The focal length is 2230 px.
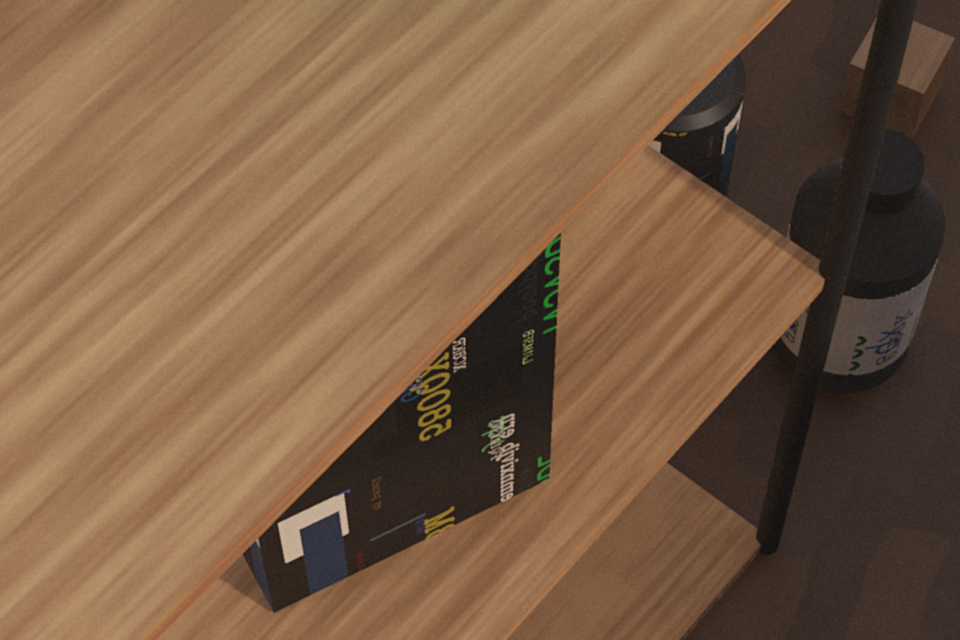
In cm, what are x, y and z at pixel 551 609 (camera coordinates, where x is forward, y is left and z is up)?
(85.9, -2.8, -11.2)

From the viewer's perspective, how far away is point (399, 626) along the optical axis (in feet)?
2.11

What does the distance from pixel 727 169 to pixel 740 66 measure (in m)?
0.05

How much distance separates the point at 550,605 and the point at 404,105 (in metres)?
0.40

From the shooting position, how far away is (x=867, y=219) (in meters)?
0.83

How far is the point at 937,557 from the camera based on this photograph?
2.877 feet

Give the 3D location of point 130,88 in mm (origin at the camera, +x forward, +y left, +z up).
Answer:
(500, 78, 52)

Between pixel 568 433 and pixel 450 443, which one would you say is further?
pixel 568 433

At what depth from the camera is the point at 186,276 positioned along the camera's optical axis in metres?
0.47

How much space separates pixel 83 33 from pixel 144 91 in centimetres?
2.2

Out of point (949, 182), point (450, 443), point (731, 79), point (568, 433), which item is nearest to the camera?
point (450, 443)

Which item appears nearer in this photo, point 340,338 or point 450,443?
point 340,338

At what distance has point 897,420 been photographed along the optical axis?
90.8 centimetres

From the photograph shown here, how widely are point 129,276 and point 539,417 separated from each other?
0.605ft

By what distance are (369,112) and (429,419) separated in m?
0.12

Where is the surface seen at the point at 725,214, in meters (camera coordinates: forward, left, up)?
(0.717, -0.079, 0.034)

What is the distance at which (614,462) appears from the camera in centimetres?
67.1

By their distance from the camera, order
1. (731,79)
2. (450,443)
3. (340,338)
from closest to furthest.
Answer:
(340,338), (450,443), (731,79)

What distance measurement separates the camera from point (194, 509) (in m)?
0.45

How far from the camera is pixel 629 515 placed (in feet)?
2.88

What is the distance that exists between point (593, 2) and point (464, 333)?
10.0cm

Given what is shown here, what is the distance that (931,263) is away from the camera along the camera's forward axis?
850 mm
